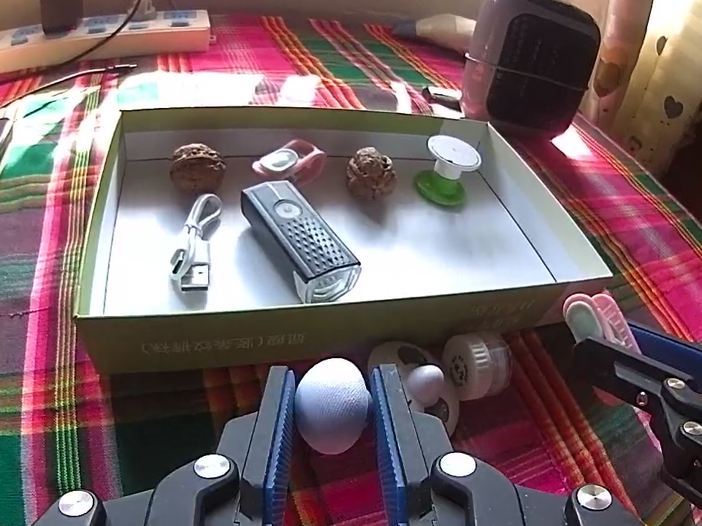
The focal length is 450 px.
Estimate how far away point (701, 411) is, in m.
0.098
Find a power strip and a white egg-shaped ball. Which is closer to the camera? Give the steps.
Power strip: at (179, 30), depth ≈ 36.1 cm
White egg-shaped ball: at (333, 399), depth ≈ 10.8 cm
Comparison: 10.8 < 36.1
Answer: white egg-shaped ball
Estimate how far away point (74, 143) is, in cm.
25.0
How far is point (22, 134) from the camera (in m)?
0.250
